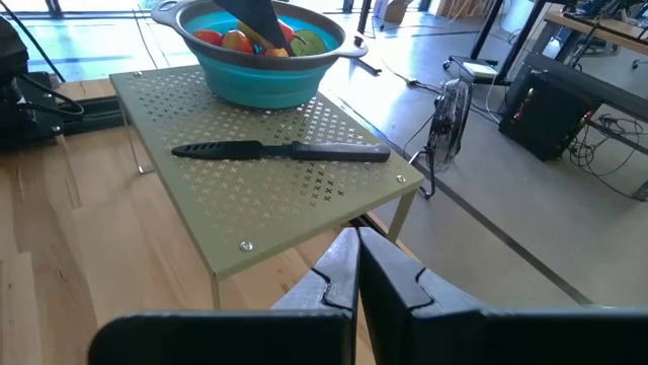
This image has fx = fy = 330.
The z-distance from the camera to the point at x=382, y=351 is 8 cm.
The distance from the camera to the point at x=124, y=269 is 37 cm.
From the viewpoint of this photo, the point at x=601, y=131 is 254 cm away.
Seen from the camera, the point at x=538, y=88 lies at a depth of 247 cm.
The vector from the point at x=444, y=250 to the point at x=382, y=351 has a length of 168 cm.
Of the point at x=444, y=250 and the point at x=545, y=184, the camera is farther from the point at x=545, y=184.
